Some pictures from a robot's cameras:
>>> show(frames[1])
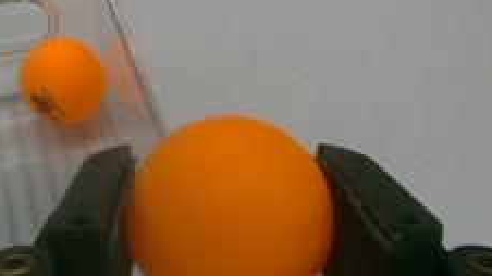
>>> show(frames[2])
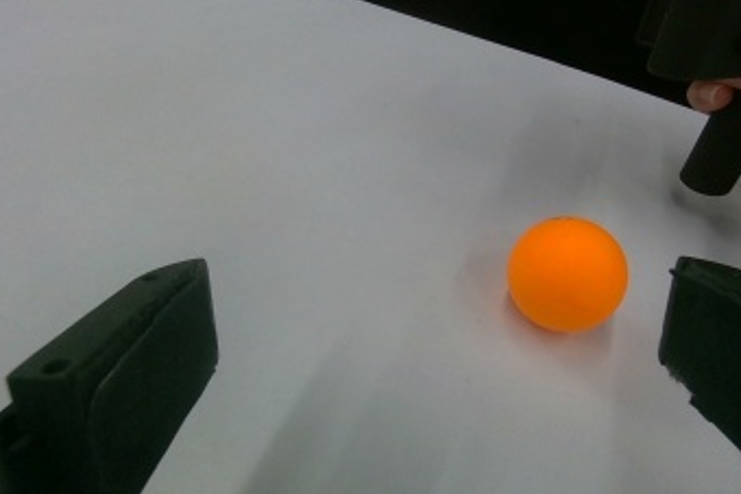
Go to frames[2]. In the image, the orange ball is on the right.
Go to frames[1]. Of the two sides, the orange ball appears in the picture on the left.
